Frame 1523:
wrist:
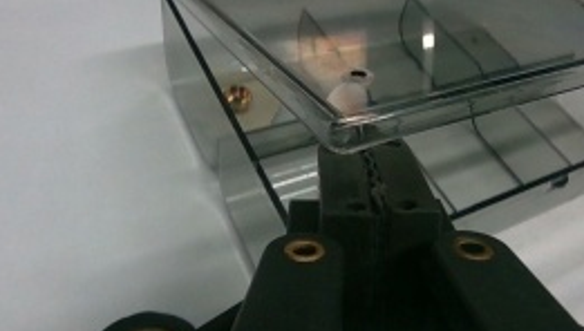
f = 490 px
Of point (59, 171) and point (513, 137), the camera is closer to point (59, 171).
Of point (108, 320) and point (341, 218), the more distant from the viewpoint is point (108, 320).
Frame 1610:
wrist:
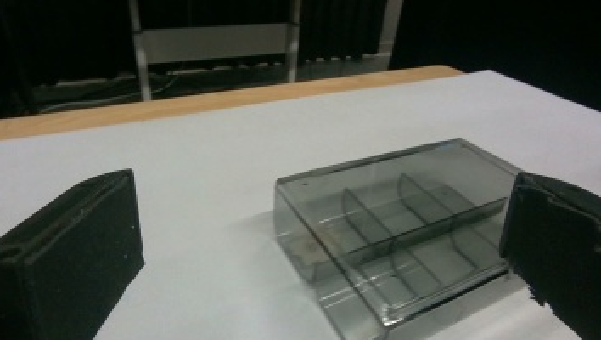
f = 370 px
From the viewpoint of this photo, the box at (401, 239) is 25cm away.
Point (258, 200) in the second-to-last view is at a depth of 12cm.
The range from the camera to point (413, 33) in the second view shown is 150cm.
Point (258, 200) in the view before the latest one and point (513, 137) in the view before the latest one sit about 15cm from each other.
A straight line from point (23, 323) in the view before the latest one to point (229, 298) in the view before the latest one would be 6cm long.
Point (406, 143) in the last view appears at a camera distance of 42cm.
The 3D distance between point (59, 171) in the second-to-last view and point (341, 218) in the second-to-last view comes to 13cm.
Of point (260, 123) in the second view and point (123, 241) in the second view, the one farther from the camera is point (260, 123) in the second view.
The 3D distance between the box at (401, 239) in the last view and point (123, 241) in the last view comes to 21cm.
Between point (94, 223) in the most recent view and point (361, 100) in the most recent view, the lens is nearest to point (94, 223) in the most recent view.
